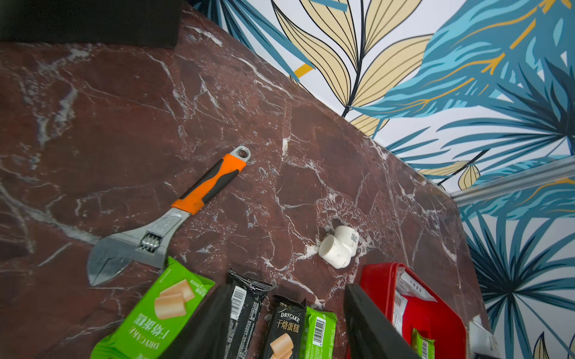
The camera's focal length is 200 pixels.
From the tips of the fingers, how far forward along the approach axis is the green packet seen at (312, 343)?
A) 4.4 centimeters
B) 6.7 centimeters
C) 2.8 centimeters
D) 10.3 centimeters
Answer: B)
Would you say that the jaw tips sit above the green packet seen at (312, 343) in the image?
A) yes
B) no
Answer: A)
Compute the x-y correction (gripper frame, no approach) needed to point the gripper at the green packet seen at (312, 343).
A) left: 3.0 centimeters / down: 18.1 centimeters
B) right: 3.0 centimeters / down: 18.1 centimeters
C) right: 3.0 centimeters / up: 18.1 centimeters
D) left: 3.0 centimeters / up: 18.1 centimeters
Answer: B)
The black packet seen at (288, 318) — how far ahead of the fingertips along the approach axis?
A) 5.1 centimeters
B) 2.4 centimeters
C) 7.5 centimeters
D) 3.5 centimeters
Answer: C)
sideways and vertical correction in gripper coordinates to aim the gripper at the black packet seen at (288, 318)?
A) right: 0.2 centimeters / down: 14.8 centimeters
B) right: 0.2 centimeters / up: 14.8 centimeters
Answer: A)
